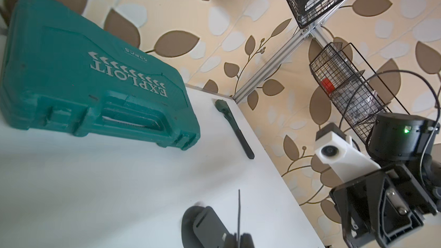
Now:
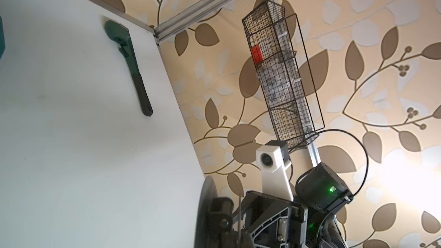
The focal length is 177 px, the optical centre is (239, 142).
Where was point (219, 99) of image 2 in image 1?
[295, 133]
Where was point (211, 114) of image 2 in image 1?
[290, 148]
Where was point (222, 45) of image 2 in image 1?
[287, 89]
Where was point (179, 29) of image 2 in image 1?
[250, 91]
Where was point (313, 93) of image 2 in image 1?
[393, 99]
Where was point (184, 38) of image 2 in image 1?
[254, 96]
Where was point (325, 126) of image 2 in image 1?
hidden
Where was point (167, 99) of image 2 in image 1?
[256, 145]
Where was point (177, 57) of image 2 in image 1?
[251, 112]
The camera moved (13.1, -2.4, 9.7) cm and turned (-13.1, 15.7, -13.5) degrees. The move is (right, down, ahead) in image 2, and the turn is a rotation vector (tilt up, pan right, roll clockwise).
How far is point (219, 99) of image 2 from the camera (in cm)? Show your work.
Match in image 1: (295, 133)
Lens distortion: small
Without the rotation = (295, 133) rotated by (13.1, -15.7, 13.5) degrees = (251, 101)
Parallax in x = 251 - 219 = 32 px
Pixels from centre = 251 - 239 = 12 px
Depth = (focal length * move right - pixels from centre * move ahead) / parallax = (177 * 13.1 - 12 * 9.7) / 32 = (2318.7 - 116.4) / 32 = 2202.3 / 32 = 68.8 cm
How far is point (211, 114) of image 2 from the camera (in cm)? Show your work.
Match in image 1: (290, 148)
Lens distortion: small
Without the rotation = (290, 148) rotated by (13.1, -15.7, 13.5) degrees = (243, 114)
Parallax in x = 243 - 211 = 32 px
Pixels from centre = 243 - 239 = 4 px
Depth = (focal length * move right - pixels from centre * move ahead) / parallax = (177 * 13.1 - 4 * 9.7) / 32 = (2318.7 - 38.8) / 32 = 2279.9 / 32 = 71.2 cm
